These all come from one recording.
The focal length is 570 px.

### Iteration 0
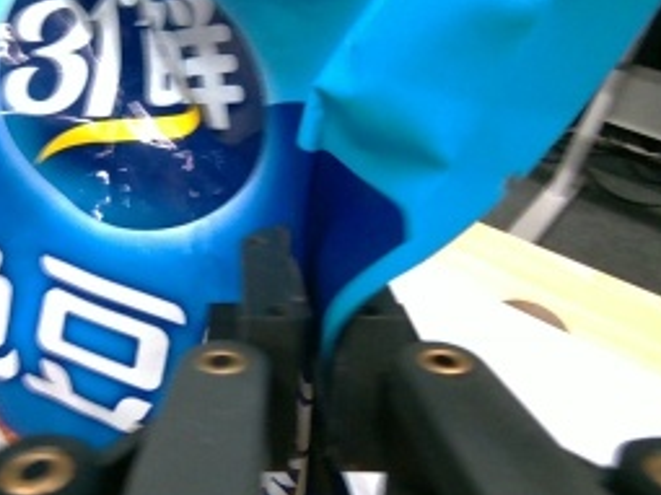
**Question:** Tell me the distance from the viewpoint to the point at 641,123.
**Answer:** 1438 mm

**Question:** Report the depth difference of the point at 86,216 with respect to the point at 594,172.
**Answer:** -1597 mm

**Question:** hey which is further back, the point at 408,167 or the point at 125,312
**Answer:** The point at 125,312


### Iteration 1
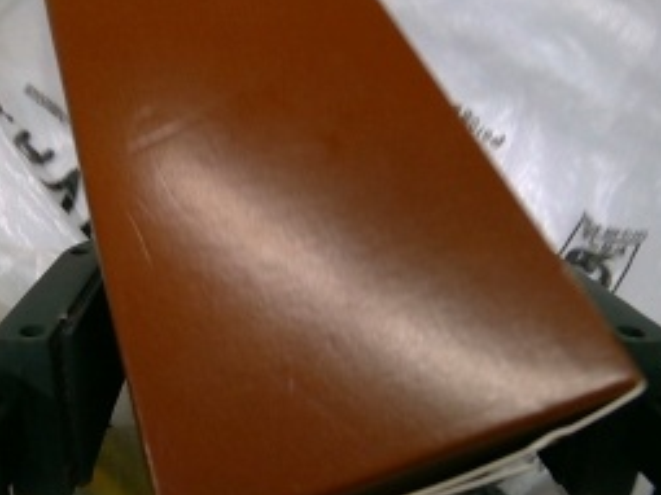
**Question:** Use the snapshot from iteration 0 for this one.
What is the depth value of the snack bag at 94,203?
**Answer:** 119 mm


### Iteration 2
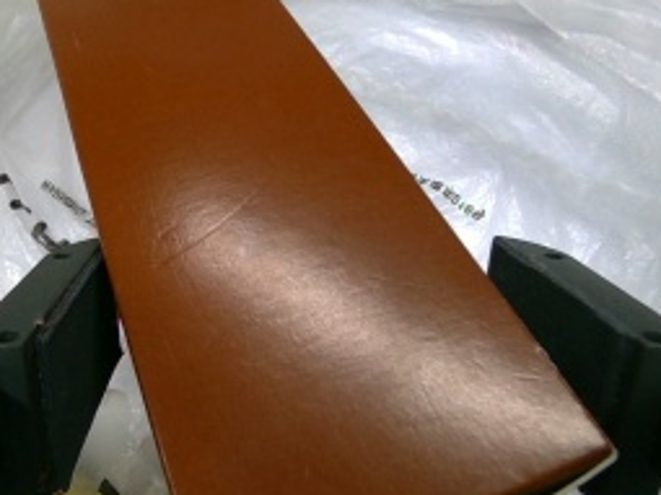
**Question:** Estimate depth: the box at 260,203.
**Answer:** 84 mm

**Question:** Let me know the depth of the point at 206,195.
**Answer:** 85 mm

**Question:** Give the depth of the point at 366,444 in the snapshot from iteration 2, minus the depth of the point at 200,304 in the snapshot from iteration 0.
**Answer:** -55 mm

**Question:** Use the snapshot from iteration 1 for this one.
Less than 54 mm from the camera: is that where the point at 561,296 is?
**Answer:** Nope

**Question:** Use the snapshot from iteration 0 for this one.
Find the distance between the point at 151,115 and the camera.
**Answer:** 128 mm

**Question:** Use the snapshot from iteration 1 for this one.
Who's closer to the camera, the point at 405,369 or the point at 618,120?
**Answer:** The point at 405,369

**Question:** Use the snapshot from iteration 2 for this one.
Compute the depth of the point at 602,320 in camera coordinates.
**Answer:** 79 mm

